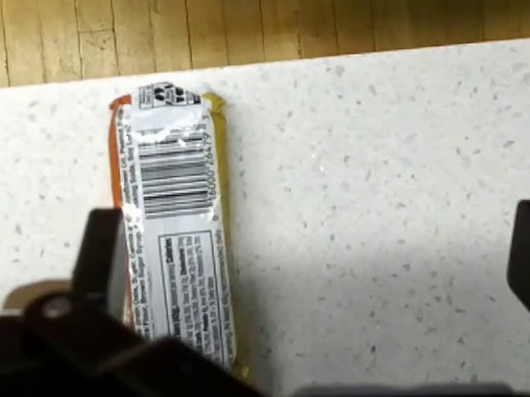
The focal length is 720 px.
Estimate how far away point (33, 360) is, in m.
0.107
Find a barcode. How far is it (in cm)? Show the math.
Pixel: (173, 158)
Edge pixels: (172, 133), (180, 215)
Size in pixels = √((180 - 172)² + (215 - 133)²) = 82 px
Actual size ≈ 2.9 cm
Distance from the camera = focal length · actual size / size in pixels = 720 · 2.9 / 82 = 25.5 cm
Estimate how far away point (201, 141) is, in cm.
25.5
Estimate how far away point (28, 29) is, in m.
1.141
